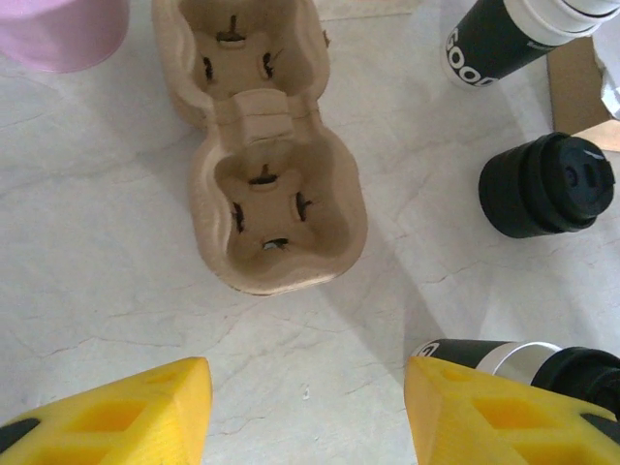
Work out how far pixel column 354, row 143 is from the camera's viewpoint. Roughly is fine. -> approx. 34cm
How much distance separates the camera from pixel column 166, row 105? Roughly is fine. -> approx. 30cm
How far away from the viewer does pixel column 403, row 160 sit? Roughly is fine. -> approx. 36cm
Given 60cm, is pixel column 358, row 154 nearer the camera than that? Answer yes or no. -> yes
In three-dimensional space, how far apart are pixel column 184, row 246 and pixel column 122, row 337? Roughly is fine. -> approx. 8cm
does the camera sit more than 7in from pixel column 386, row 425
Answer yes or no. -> yes
